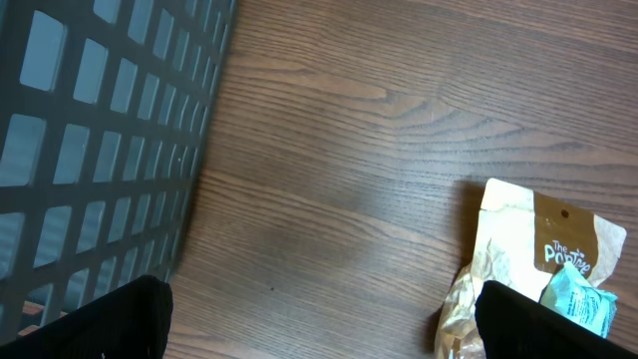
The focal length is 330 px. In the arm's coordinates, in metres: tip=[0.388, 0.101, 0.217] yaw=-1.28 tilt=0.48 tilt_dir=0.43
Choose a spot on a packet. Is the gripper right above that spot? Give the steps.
Packet: at (539, 233)
Going straight down, the gripper lands at: (334, 218)
Offset right in the picture ≈ 0.166 m
Offset up in the picture ≈ -0.004 m
Picture right, in the arm's axes = (cos(yaw), sin(yaw)) = (cos(-1.28), sin(-1.28)) = (0.287, -0.958)
Picture up, in the arm's axes = (-sin(yaw), cos(yaw)) = (0.958, 0.287)
Move = offset right · picture right + offset up · picture up = 0.166 · (0.287, -0.958) + (-0.004) · (0.958, 0.287) = (0.044, -0.160) m
Target = tip + move = (0.388, 0.101) + (0.044, -0.160) = (0.432, -0.059) m
Distance to move = √(0.044² + (-0.160)²) = 0.166 m
Lined up (within 0.02 m)? 0.166 ≥ 0.02, so no
